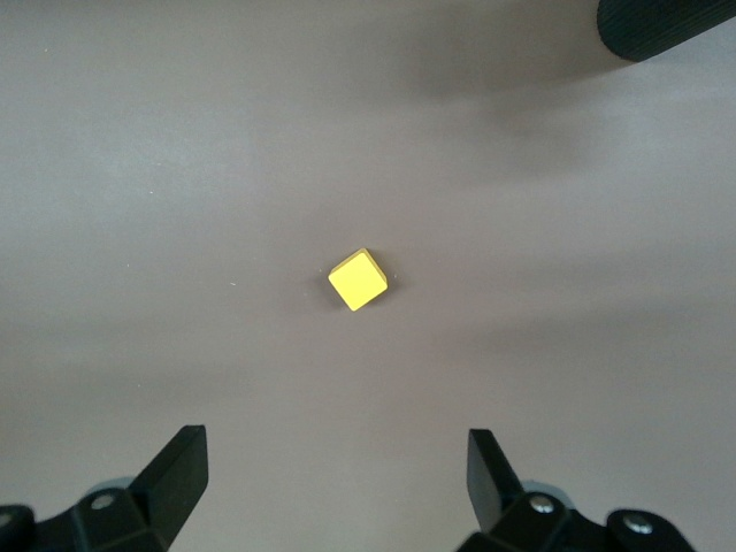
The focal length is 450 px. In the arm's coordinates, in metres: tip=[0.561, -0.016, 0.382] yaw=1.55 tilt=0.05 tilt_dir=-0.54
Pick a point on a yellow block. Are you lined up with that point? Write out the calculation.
Yellow block: pixel (359, 281)
Where the gripper would land: (365, 284)
Gap right in the picture ≈ -0.007 m
Gap up in the picture ≈ 0.004 m
Picture right, in the arm's axes = (cos(yaw), sin(yaw)) = (cos(1.55), sin(1.55)) = (0.021, 1.000)
Picture up, in the arm's axes = (-sin(yaw), cos(yaw)) = (-1.000, 0.021)
Move = gap right × picture right + gap up × picture up = -0.007 × (0.021, 1.000) + 0.004 × (-1.000, 0.021) = (-0.004, -0.007) m
Target = tip + move = (0.561, -0.016) + (-0.004, -0.007) = (0.557, -0.023) m
Length of the move = √((-0.004)² + (-0.007)²) = 0.008 m
Lined up (within 0.02 m)? 0.008 < 0.02, so yes
